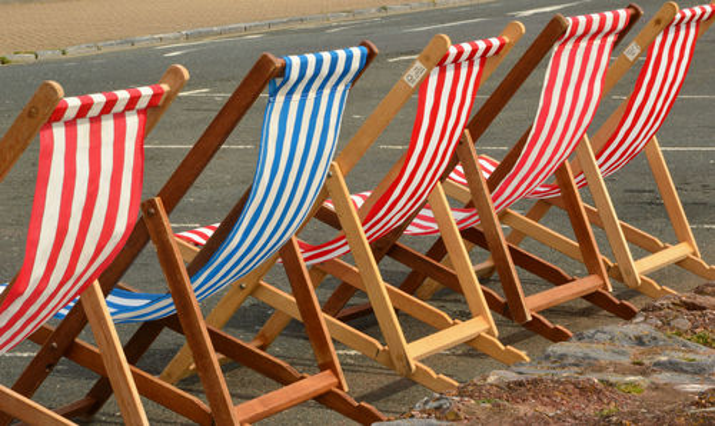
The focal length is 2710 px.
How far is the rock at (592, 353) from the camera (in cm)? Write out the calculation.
Edges: (543, 352), (631, 358)
Real size ≈ 29.1 cm
Apparent size = √((631 - 543)² + (358 - 352)²) = 88 px
Depth = focal length · real size / apparent size = 2710 · 29.1 / 88 = 896.1 cm
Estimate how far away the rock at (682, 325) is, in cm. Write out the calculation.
Edges: (670, 322), (691, 326)
Real size ≈ 7.7 cm
Apparent size = √((691 - 670)² + (326 - 322)²) = 21 px
Depth = focal length · real size / apparent size = 2710 · 7.7 / 21 = 993.7 cm
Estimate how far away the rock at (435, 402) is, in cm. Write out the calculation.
Edges: (415, 403), (452, 401)
Real size ≈ 10.4 cm
Apparent size = √((452 - 415)² + (403 - 401)²) = 37 px
Depth = focal length · real size / apparent size = 2710 · 10.4 / 37 = 761.7 cm
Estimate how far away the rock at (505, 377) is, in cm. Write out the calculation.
Edges: (487, 377), (523, 377)
Real size ≈ 11.3 cm
Apparent size = 523 - 487 = 36 px
Depth = focal length · real size / apparent size = 2710 · 11.3 / 36 = 850.6 cm
